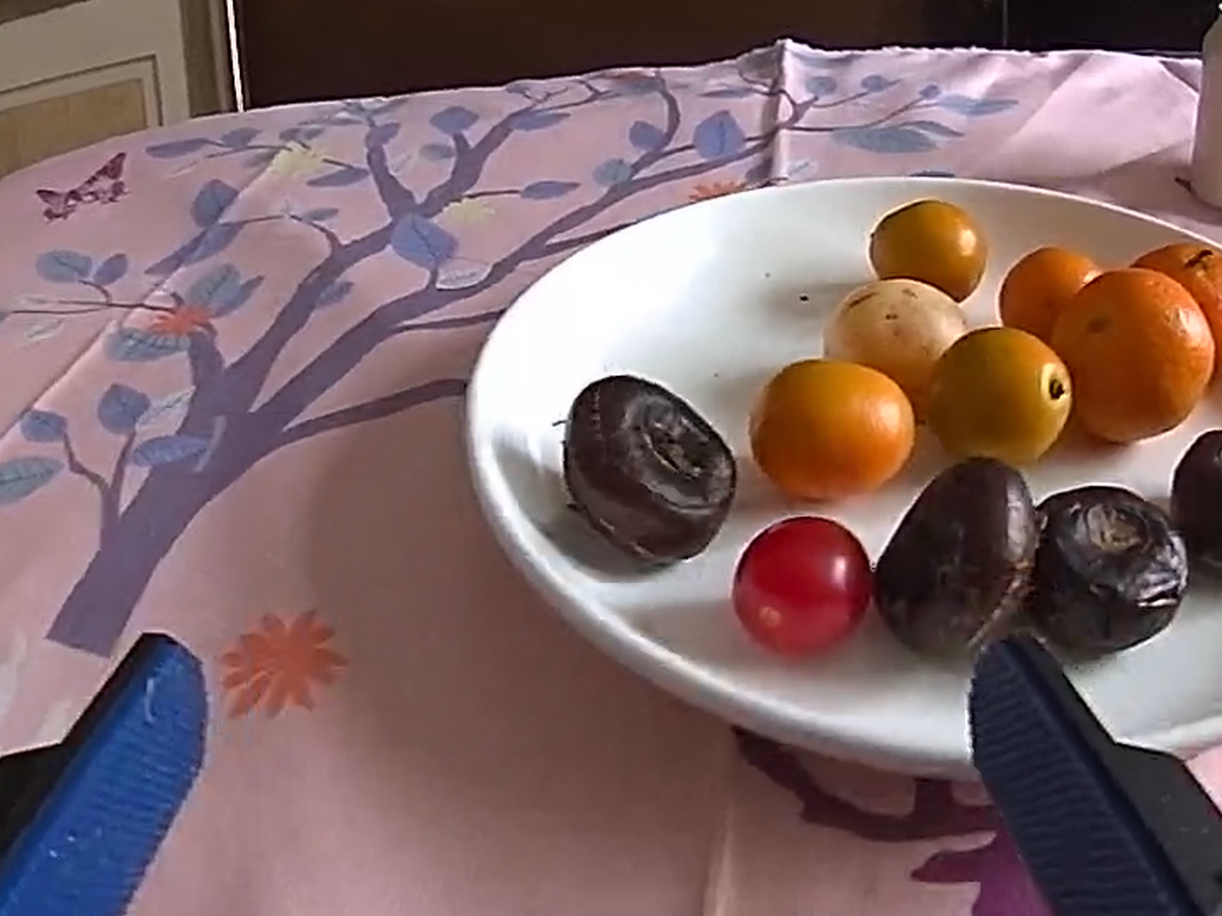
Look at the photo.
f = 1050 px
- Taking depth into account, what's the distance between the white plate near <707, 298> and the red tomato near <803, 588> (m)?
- 0.152 metres.
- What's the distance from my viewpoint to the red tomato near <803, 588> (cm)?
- 20.3 centimetres.
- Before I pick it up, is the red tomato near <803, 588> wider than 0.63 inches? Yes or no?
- Yes.
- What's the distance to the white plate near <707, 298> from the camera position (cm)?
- 33.9 centimetres.
